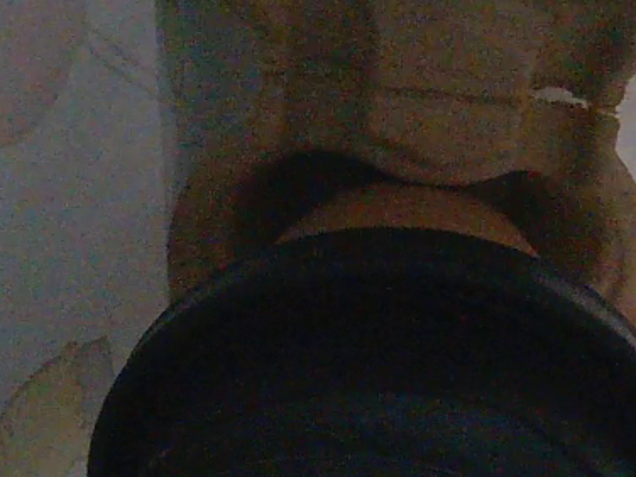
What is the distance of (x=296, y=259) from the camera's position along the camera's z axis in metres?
0.074

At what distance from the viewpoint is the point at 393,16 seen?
108 millimetres

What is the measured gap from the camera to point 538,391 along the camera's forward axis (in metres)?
0.066

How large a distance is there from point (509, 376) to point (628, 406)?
19mm

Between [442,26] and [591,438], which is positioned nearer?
[591,438]

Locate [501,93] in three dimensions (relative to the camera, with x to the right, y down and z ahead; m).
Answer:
(0.030, -0.024, 0.108)

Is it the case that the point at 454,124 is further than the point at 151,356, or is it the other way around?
the point at 454,124

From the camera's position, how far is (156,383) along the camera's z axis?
0.081 metres

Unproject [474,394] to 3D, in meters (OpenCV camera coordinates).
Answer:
(0.015, 0.015, 0.063)

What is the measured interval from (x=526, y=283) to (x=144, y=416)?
4.9 cm

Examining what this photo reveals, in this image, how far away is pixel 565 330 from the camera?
7.1cm

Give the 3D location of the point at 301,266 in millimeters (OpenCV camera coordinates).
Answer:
(-2, 3, 73)

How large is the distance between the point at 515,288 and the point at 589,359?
0.013 metres

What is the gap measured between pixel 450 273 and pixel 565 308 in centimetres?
1.4

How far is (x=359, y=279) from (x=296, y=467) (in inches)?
0.82

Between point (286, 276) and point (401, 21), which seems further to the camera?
point (401, 21)

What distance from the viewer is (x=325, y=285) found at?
7.3cm

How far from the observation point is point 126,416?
0.083 meters

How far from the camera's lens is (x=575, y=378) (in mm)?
72

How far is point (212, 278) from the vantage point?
0.260ft
